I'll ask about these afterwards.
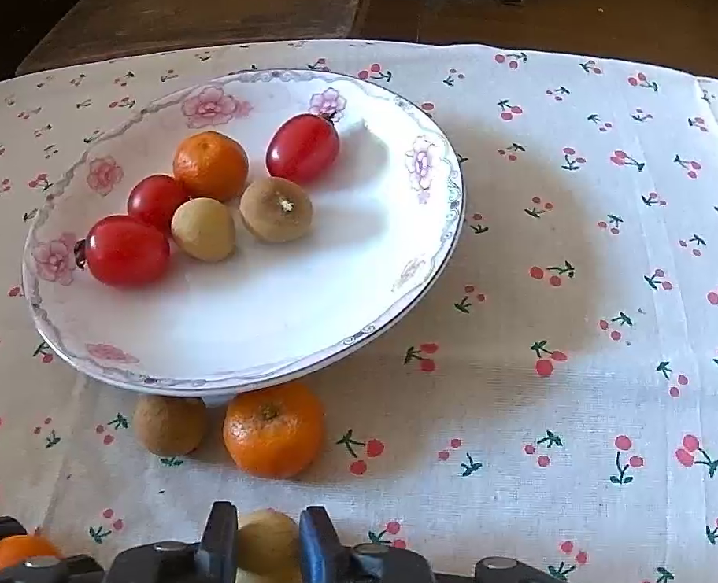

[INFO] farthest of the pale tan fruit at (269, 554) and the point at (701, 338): point at (701, 338)
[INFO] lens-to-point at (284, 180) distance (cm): 23.7
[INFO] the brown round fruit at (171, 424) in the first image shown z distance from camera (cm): 18.5
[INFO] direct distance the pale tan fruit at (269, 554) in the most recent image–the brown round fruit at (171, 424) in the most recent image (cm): 7.8
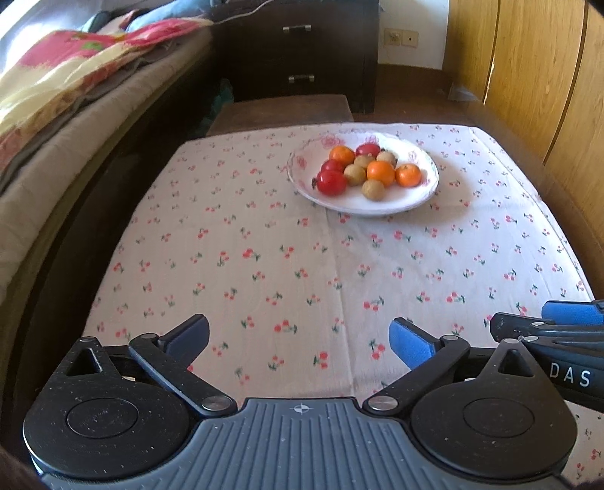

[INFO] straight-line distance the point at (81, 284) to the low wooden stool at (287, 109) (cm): 47.2
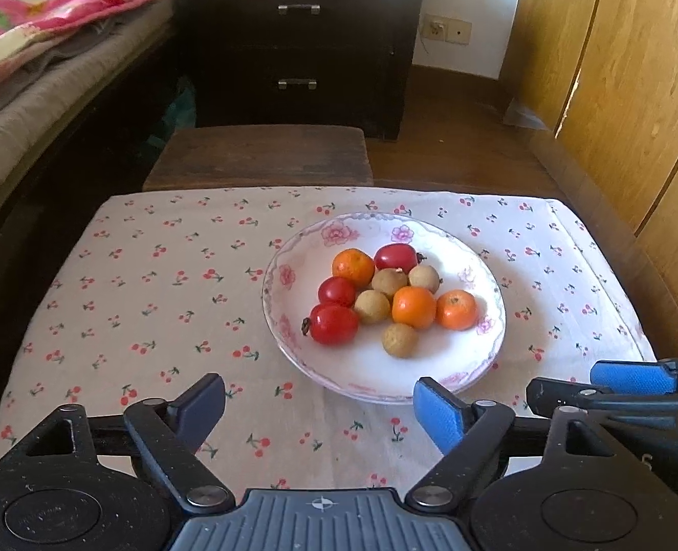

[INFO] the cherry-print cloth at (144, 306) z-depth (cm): 28.9
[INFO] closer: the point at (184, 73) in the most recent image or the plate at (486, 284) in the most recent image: plate at (486, 284) in the most recent image
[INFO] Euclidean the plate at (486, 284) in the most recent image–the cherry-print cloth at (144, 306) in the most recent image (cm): 28.2
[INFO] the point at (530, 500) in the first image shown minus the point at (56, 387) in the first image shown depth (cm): -3.9
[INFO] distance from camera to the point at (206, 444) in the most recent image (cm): 22.0
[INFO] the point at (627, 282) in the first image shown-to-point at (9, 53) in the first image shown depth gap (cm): 27.9
